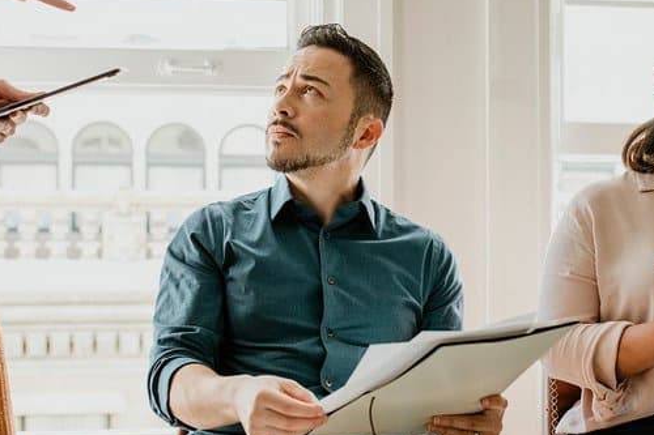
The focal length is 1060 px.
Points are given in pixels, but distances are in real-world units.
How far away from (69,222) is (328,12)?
0.80 meters

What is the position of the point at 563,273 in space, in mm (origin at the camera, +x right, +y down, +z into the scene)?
(455, 108, 2021)

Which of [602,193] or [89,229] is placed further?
[89,229]

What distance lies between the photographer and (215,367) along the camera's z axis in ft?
5.95

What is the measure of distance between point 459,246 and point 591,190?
0.42 meters

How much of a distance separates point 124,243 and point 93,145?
25 centimetres

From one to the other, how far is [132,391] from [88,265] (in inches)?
12.8

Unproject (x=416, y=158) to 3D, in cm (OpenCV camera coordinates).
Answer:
(20, -13, 240)

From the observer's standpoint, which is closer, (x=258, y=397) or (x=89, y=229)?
(x=258, y=397)

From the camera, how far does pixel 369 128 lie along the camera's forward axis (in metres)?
2.07

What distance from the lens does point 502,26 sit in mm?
2429

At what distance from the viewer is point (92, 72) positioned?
7.88 feet

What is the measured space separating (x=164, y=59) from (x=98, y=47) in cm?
15

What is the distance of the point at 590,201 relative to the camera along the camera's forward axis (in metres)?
2.05

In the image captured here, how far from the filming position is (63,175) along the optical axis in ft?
8.36

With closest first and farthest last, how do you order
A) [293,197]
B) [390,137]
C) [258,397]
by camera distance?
1. [258,397]
2. [293,197]
3. [390,137]

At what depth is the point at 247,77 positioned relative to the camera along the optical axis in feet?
8.10

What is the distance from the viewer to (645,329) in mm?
1849

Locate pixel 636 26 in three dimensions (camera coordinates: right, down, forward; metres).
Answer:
(0.77, -0.47, 2.60)

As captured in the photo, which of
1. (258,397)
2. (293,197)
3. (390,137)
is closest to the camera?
(258,397)

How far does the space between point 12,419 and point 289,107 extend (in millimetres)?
746

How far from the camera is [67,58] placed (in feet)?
7.86
